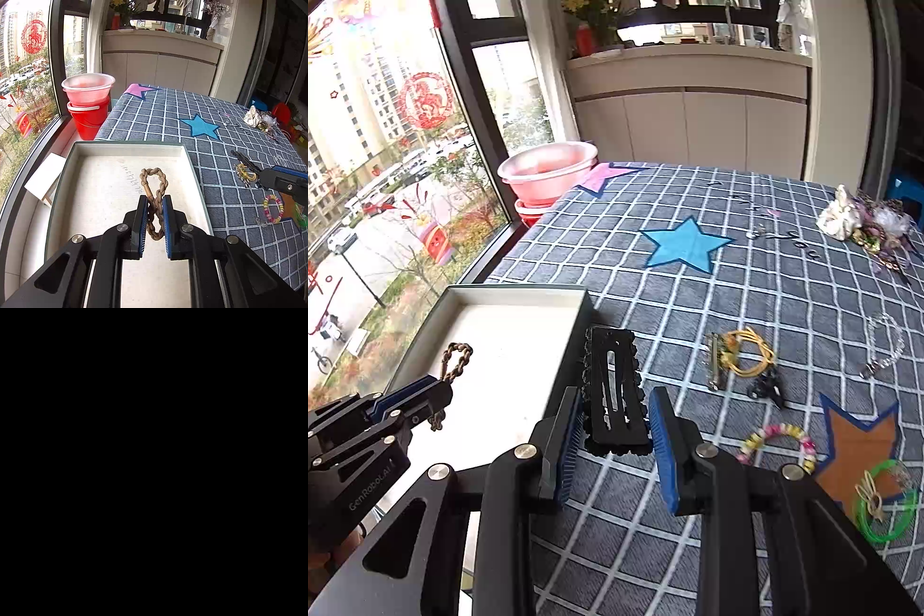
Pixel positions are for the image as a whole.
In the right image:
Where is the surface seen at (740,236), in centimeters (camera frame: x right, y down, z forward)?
(17.2, -10.1, 37.1)

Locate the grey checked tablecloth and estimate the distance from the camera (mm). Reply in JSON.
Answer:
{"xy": [787, 294], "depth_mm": 284}

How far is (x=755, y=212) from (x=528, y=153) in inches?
42.46

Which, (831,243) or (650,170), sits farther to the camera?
(650,170)

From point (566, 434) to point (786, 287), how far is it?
30.8 centimetres

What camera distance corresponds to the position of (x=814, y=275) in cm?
30.3

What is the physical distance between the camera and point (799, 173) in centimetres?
110.5

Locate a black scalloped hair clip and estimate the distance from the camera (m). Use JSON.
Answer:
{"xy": [615, 389], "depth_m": 0.129}

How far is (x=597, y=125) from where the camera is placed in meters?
1.279

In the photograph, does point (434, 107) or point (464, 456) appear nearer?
point (464, 456)

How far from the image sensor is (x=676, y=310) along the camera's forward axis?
30.3 cm

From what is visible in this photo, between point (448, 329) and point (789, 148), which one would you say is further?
point (789, 148)

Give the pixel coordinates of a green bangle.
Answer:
(885, 515)

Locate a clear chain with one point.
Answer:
(883, 346)

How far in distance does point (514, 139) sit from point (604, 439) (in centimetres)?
144.3

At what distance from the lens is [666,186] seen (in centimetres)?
50.0

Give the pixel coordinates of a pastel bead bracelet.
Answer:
(778, 446)

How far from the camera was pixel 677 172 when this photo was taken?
54.6 cm

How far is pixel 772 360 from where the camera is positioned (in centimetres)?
23.8

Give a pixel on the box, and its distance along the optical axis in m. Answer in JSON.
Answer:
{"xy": [509, 341], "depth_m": 0.307}

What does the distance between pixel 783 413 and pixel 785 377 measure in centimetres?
3.6

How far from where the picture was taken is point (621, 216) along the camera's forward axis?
44.9cm

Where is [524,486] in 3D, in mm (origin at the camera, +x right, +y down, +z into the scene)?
(-24, 46, 62)
